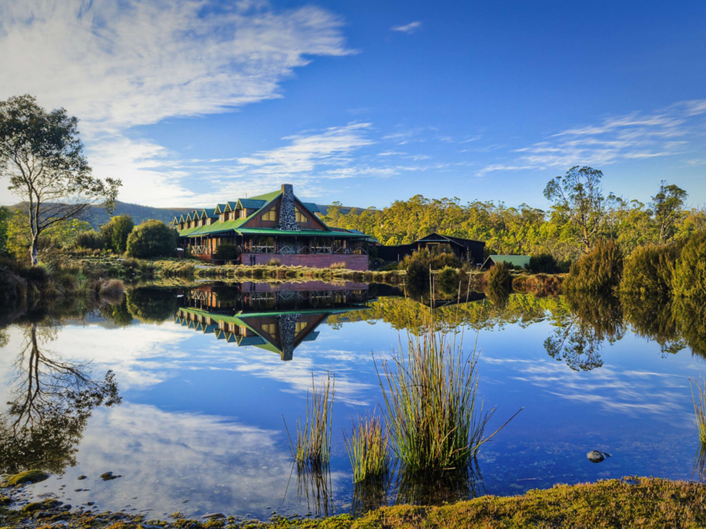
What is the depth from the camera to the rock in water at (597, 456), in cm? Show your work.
Edges: (588, 452), (608, 457)
Actual size across the line of sight ≈ 17.3 cm
Apparent size = √((608 - 588)² + (457 - 452)²) = 21 px
Focal length ≈ 460 px
Distance = focal length · actual size / apparent size = 460 · 17.3 / 21 = 379.0 cm
